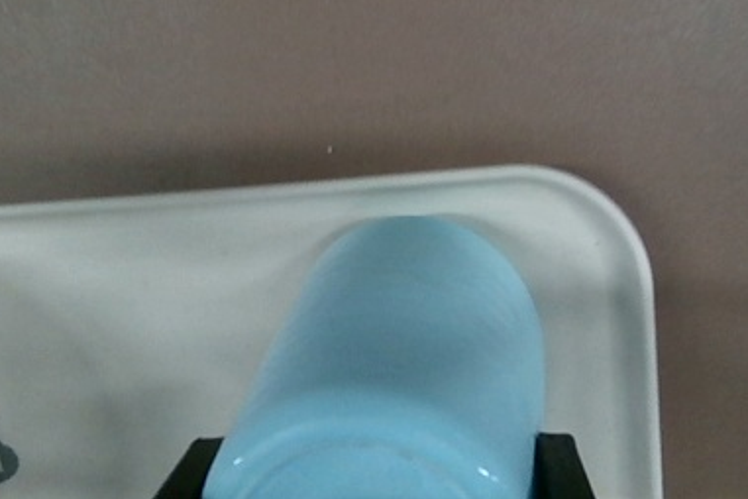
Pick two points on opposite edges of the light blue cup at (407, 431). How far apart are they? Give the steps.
Physical size ≈ 5.6 cm
Endpoints: (232, 431), (536, 431)
Size in pixels = 536 - 232 = 304 px
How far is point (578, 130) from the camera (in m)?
0.20
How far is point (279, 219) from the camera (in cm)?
21.1
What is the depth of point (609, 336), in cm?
20.7
